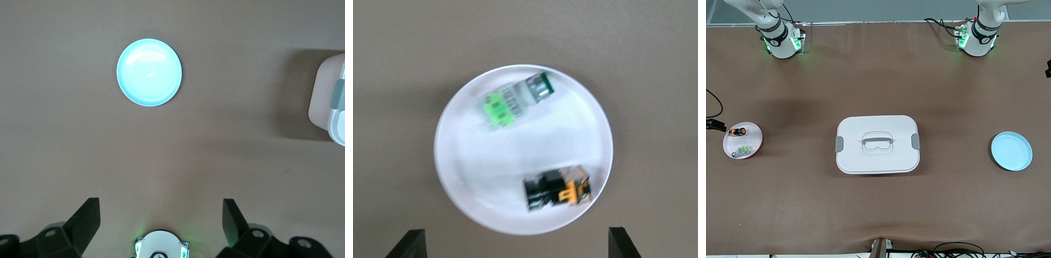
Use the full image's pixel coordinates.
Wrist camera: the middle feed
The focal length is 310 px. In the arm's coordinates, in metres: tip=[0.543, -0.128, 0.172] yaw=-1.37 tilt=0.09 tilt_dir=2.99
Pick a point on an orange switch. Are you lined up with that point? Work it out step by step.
Orange switch: pixel (557, 188)
Where the gripper would land: (530, 143)
Error right in the image: about 0.028 m
Error up in the image: about -0.037 m
Image right, in the arm's axes = (cos(yaw), sin(yaw)) = (cos(-1.37), sin(-1.37)) = (0.199, -0.980)
Image up, in the arm's axes = (-sin(yaw), cos(yaw)) = (0.980, 0.199)
Move = error right * image right + error up * image up = 0.028 * (0.199, -0.980) + (-0.037) * (0.980, 0.199) = (-0.031, -0.035) m
Target = tip + move = (0.543, -0.128) + (-0.031, -0.035) = (0.512, -0.163) m
Length of the move = sqrt((-0.031)^2 + (-0.035)^2) = 0.047 m
Lined up (within 0.02 m)? 0.047 >= 0.02, so no
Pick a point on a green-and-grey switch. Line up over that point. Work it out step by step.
Green-and-grey switch: pixel (512, 99)
Where the gripper would land: (530, 143)
Error right in the image: about -0.015 m
Error up in the image: about 0.053 m
Image right, in the arm's axes = (cos(yaw), sin(yaw)) = (cos(-1.37), sin(-1.37)) = (0.199, -0.980)
Image up, in the arm's axes = (-sin(yaw), cos(yaw)) = (0.980, 0.199)
Move = error right * image right + error up * image up = -0.015 * (0.199, -0.980) + 0.053 * (0.980, 0.199) = (0.049, 0.025) m
Target = tip + move = (0.543, -0.128) + (0.049, 0.025) = (0.592, -0.103) m
Length of the move = sqrt(0.049^2 + 0.025^2) = 0.055 m
Lined up before the move (within 0.02 m)? 0.055 >= 0.02, so no
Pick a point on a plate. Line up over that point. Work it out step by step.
Plate: pixel (472, 168)
Where the gripper would land: (530, 143)
Error right in the image: about -0.065 m
Error up in the image: about -0.029 m
Image right, in the arm's axes = (cos(yaw), sin(yaw)) = (cos(-1.37), sin(-1.37)) = (0.199, -0.980)
Image up, in the arm's axes = (-sin(yaw), cos(yaw)) = (0.980, 0.199)
Move = error right * image right + error up * image up = -0.065 * (0.199, -0.980) + (-0.029) * (0.980, 0.199) = (-0.041, 0.058) m
Target = tip + move = (0.543, -0.128) + (-0.041, 0.058) = (0.502, -0.070) m
Length of the move = sqrt((-0.041)^2 + 0.058^2) = 0.071 m
Lined up before the move (within 0.02 m)? 0.071 >= 0.02, so no
